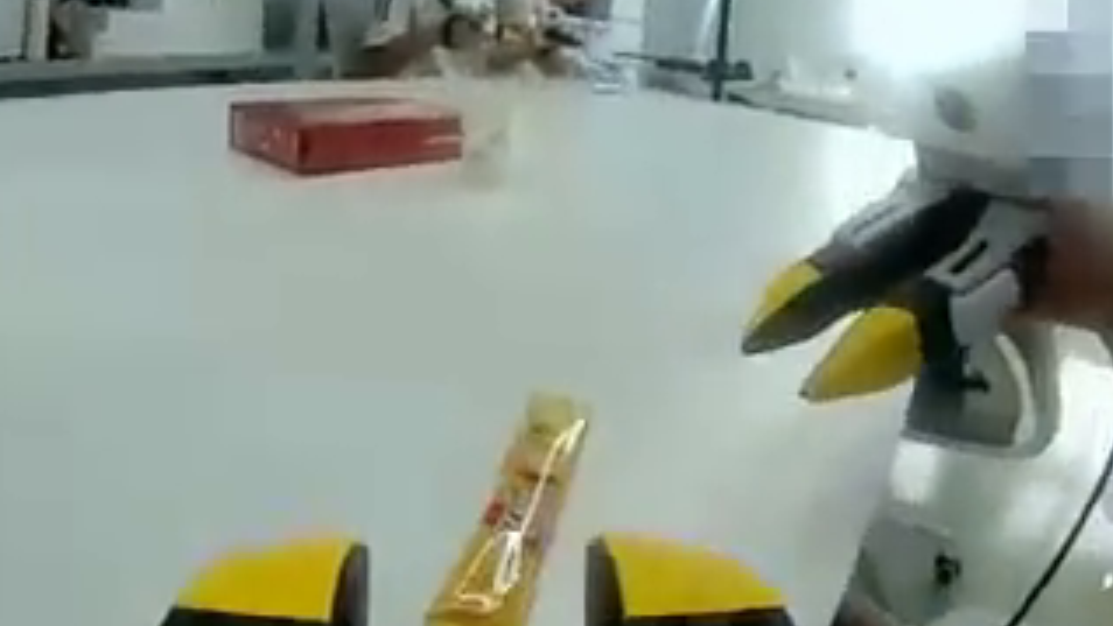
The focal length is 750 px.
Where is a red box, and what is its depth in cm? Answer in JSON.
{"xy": [330, 134], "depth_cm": 70.3}
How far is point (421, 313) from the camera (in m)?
0.437
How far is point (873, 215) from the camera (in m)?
0.321
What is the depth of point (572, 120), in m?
1.282
